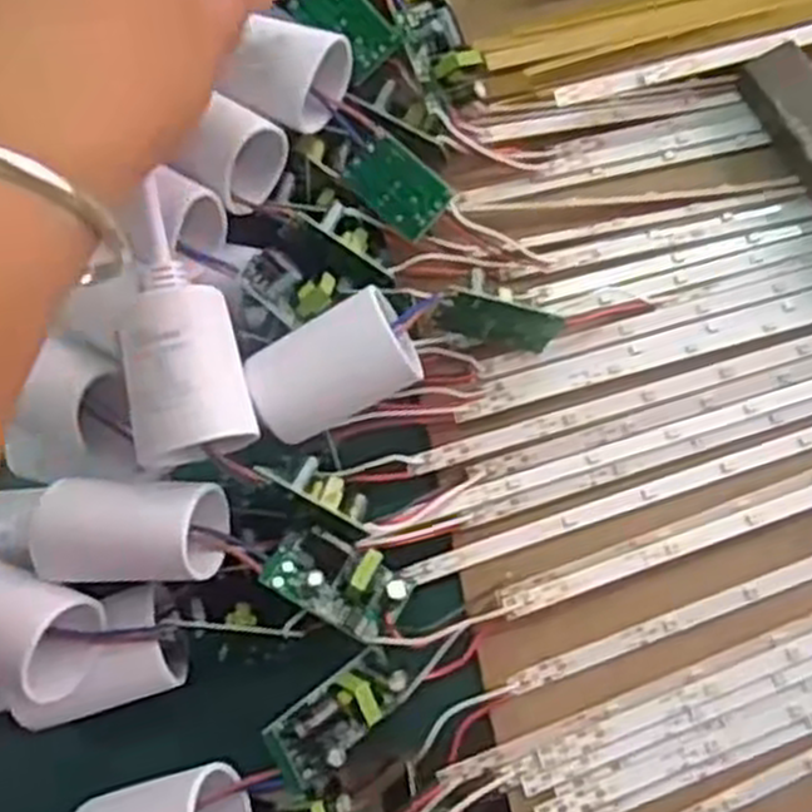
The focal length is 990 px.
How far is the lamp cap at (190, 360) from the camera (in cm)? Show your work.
Edges: (156, 282), (203, 459)
True size ≈ 5.0 cm
Apparent size = √((203 - 156)² + (459 - 282)²) = 183 px
Depth = focal length × true size / apparent size = 990 × 5.0 / 183 = 27.0 cm
